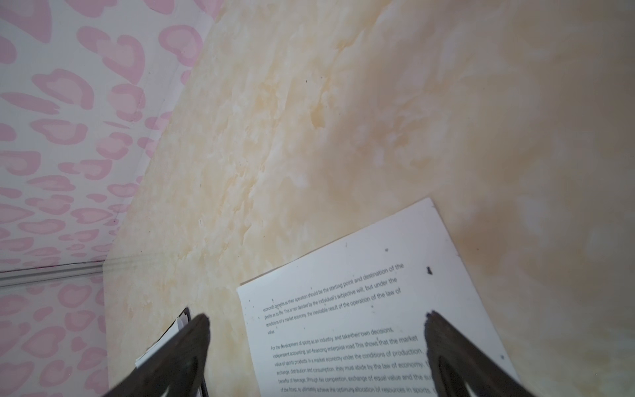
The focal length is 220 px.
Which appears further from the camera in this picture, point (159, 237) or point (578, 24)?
point (159, 237)

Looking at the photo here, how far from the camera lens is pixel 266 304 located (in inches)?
8.48

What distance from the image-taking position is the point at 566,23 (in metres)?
0.099

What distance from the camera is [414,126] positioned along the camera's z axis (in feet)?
0.450

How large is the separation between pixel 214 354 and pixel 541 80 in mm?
363

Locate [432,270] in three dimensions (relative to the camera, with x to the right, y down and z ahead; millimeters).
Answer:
(68, 38, 128)

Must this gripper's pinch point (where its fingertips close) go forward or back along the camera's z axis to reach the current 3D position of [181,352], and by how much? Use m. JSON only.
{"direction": "back", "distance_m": 0.020}

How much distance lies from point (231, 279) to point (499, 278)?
0.790 ft

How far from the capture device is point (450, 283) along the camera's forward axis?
0.122m

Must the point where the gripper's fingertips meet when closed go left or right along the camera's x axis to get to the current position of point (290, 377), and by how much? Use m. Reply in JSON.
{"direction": "left", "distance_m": 0.021}

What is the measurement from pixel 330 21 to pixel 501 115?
0.473ft

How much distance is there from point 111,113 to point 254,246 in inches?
15.06

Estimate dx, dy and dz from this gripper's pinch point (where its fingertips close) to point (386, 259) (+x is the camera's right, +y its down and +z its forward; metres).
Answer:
(0.047, -0.014, 0.051)

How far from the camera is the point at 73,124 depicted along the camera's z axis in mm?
378

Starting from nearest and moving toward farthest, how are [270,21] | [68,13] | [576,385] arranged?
[576,385] → [270,21] → [68,13]

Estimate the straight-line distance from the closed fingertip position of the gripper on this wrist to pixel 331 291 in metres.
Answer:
0.078

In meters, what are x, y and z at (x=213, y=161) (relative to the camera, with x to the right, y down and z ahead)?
(-0.134, -0.047, 0.292)

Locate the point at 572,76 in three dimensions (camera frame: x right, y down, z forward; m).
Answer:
(0.113, -0.051, 0.097)

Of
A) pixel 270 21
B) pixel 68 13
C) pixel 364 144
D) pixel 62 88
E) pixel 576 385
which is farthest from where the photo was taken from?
pixel 62 88

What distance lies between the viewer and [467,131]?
0.396 ft

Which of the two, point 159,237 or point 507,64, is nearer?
point 507,64

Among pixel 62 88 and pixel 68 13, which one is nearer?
pixel 68 13

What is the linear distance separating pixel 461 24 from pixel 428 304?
0.150 m

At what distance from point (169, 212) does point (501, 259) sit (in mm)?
435

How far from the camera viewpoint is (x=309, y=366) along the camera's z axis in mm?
180

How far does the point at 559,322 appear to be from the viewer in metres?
0.097

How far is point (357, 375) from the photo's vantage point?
6.06 inches
